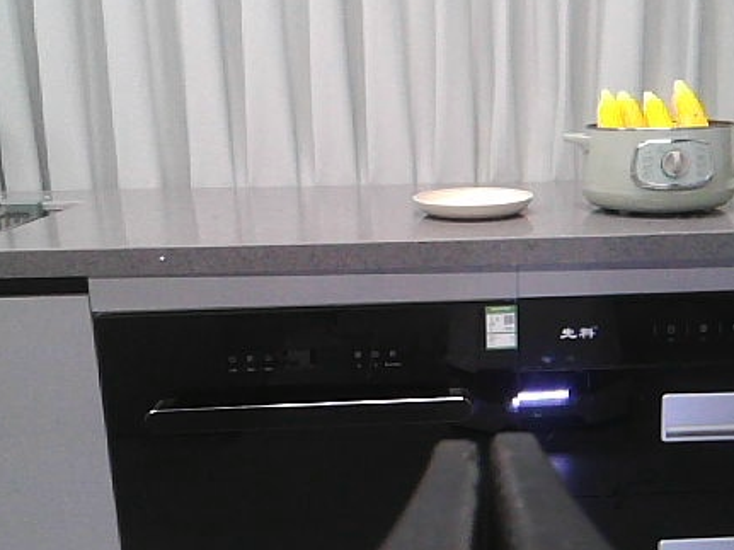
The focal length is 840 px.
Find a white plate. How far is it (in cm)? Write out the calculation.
Position in the image: (484, 206)
Edge pixels: (416, 203), (527, 203)
Size in pixels = 527 - 416 = 111 px
Physical size: about 17.2 cm
Depth = focal length * physical size / size in pixels = 840 * 17.2 / 111 = 130.2 cm
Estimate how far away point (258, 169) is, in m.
1.763
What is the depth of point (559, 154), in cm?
175.4
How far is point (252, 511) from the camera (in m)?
1.236
